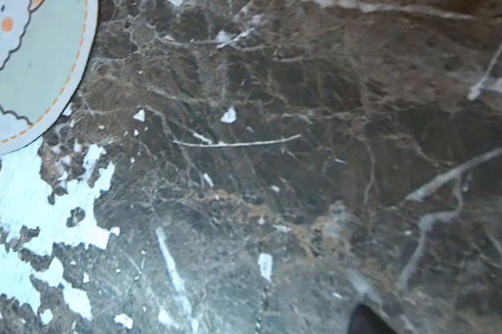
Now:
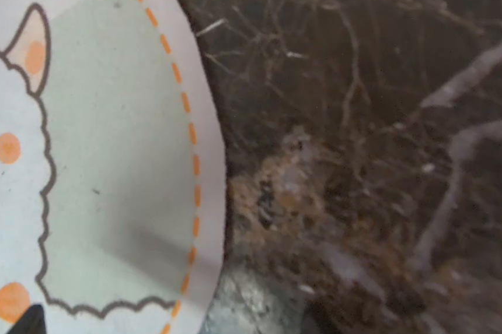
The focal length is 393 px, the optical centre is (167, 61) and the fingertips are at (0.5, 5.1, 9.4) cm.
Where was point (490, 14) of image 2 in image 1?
[442, 157]
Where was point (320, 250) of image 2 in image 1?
[346, 273]
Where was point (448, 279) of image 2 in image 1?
[416, 296]
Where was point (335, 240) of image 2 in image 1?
[355, 268]
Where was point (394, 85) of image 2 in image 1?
[392, 186]
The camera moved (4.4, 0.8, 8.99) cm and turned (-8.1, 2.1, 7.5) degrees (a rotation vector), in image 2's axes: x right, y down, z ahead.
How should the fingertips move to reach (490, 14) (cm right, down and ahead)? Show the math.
Same point in image 1: (442, 157)
Lens distortion: small
With the camera's turn undone = (442, 157) rotated by (8.1, -2.1, -7.5) degrees = (423, 64)
Parallax in x = 423 - 490 = -67 px
Pixels from centre = 423 - 167 = 256 px
Depth = (focal length × move right - pixels from centre × move ahead) / parallax = (393 × 4.4 - 256 × 8.99) / (-67) = (1729.2 - 2301.44) / (-67) = -572.24 / (-67) = 8.5 cm
Right of the camera = (x - centre x) × depth / focal length = (490 - 167) × 8.5 / 393 = 7.0 cm
Down from the camera = (y - centre y) × depth / focal length = (14 - 61) × 8.5 / 393 = -1.0 cm
Offset = (right, down, depth) - fingertips = (7.0, -1.0, 8.5) - (0.5, 5.1, 9.4) = (6.5, -6.1, -0.9) cm
If I closed now, would that point be between the fingertips? no
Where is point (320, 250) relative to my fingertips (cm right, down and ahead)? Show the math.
Same point in image 1: (346, 273)
Lens distortion: small, but non-square pixels can throw off triangulation
Estimated depth ≈ 9.7 cm
Right of the camera ≈ 3.8 cm
Down from the camera ≈ 4.4 cm
Offset = (right, down, depth) - fingertips = (3.8, 4.4, 9.7) - (0.5, 5.1, 9.4) = (3.3, -0.7, 0.3) cm
If I closed now, would that point be between the fingertips? maybe
